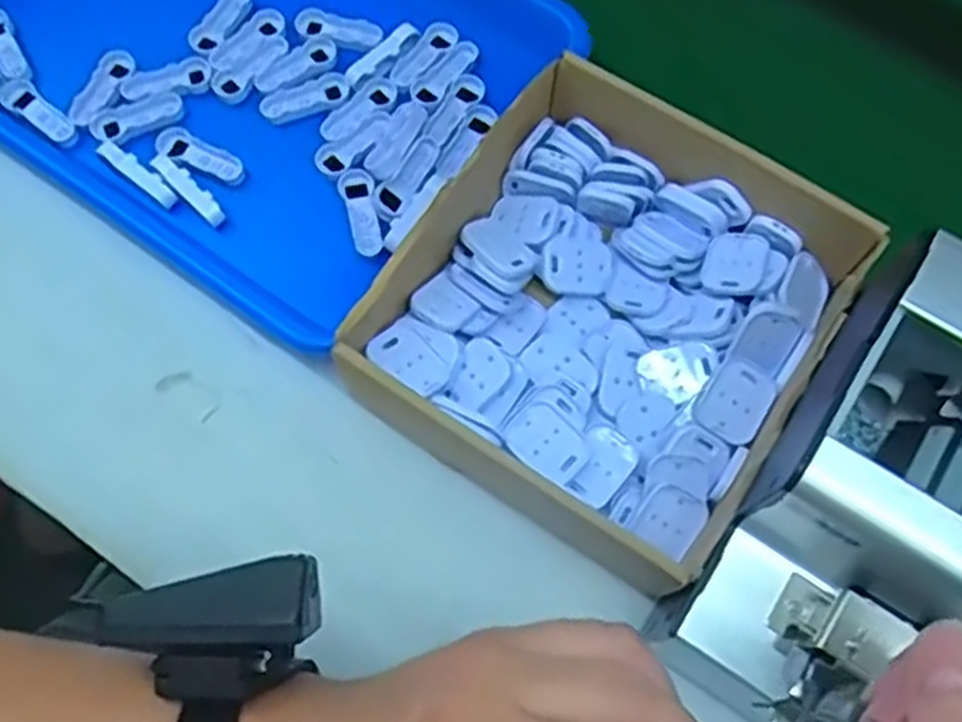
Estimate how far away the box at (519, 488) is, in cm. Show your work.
Edges: (722, 132), (500, 500)
Actual size ≈ 21.3 cm
Apparent size = √((722 − 500)² + (500 − 132)²) = 430 px
Focal length ≈ 900 px
Distance = focal length × actual size / apparent size = 900 × 21.3 / 430 = 44.6 cm
